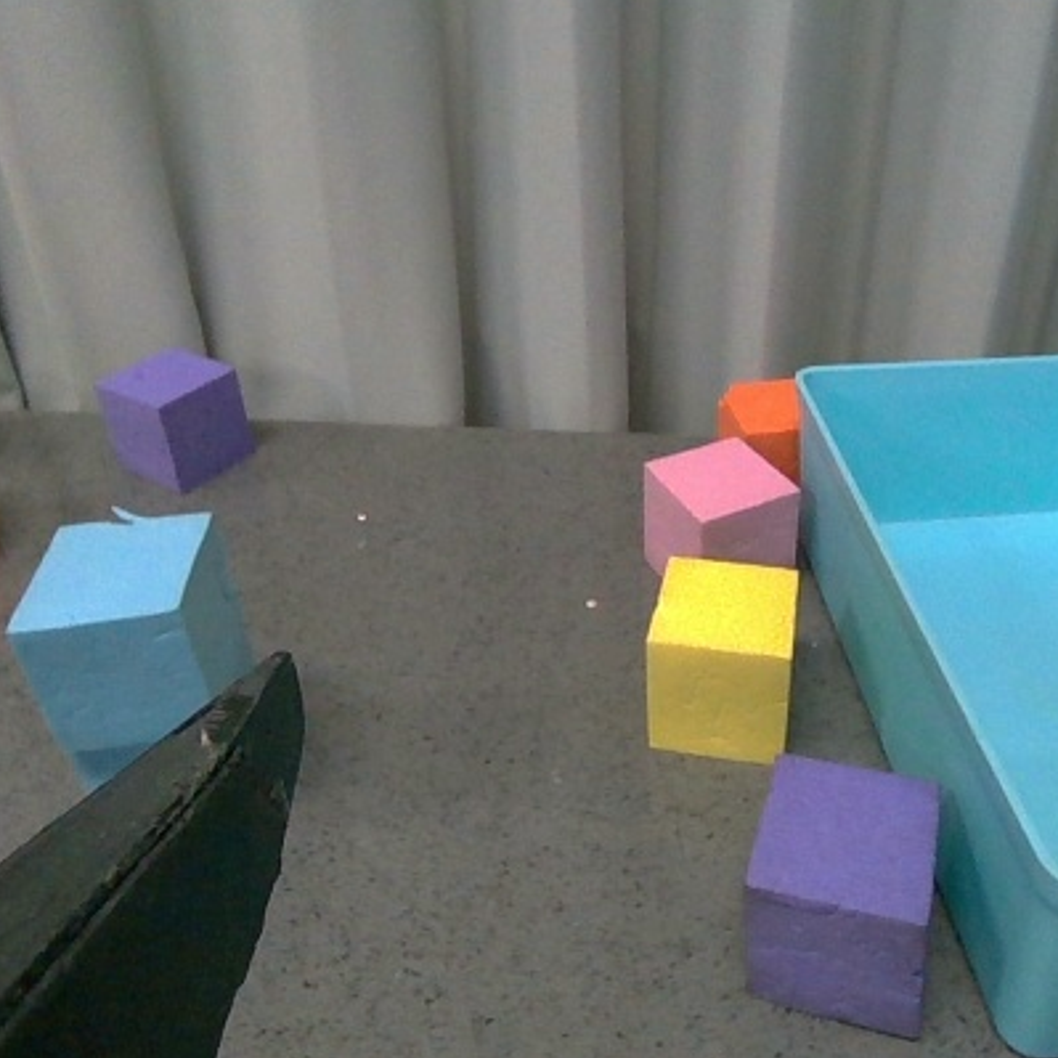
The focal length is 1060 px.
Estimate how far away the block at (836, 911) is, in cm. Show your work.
Physical size ~ 8.0 cm
Endpoints: (828, 1016), (849, 767)
Apparent size = sqrt((849 - 828)**2 + (1016 - 767)**2) = 250 px
Distance from the camera = focal length * physical size / apparent size = 1060 * 8.0 / 250 = 33.9 cm
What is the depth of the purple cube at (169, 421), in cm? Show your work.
Physical size ~ 8.5 cm
Endpoints: (114, 448), (239, 389)
Apparent size = sqrt((239 - 114)**2 + (448 - 389)**2) = 138 px
Distance from the camera = focal length * physical size / apparent size = 1060 * 8.5 / 138 = 65.3 cm
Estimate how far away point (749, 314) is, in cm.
67.5
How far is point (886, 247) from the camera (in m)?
0.70
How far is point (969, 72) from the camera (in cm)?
60.4
